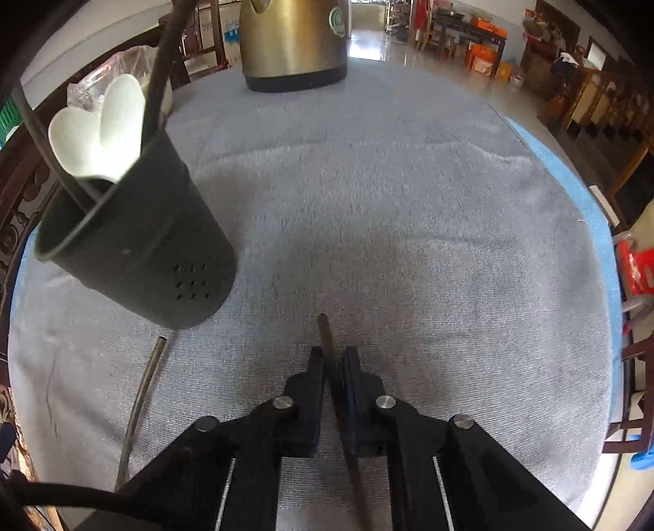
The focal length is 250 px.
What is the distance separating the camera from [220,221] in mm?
165

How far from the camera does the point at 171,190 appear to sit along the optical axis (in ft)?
0.252

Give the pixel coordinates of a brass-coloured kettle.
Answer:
(294, 41)

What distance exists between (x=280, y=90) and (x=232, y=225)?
232 millimetres

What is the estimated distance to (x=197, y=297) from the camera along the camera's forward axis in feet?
0.380

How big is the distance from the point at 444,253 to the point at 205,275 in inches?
5.52

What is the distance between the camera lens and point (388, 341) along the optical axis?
0.129m

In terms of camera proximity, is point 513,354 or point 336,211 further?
point 336,211

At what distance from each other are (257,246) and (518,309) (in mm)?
176

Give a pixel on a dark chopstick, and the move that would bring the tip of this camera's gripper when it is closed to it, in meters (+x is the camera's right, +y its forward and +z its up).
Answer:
(325,327), offset (-0.004, 0.004, 0.015)

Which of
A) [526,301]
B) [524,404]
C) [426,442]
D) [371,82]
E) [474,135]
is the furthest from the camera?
[371,82]

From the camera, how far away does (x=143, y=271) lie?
80mm

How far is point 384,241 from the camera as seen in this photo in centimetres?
15.3

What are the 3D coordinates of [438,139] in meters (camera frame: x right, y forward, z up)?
(0.107, 0.202, 0.147)

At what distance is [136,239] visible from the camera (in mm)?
69

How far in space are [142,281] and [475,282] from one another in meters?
0.179

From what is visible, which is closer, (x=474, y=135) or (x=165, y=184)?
(x=165, y=184)

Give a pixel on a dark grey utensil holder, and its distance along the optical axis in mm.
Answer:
[139,253], 73 mm

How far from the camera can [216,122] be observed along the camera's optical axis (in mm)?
230

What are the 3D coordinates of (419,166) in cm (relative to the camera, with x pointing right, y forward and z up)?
(7.3, 18.3, 10.0)
